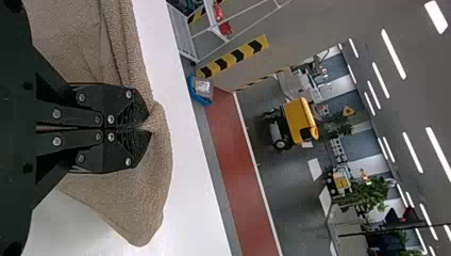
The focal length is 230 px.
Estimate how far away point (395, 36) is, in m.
4.867
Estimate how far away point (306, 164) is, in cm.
615.3
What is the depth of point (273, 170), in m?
3.631
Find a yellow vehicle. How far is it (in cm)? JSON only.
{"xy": [294, 129], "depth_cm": 386.7}
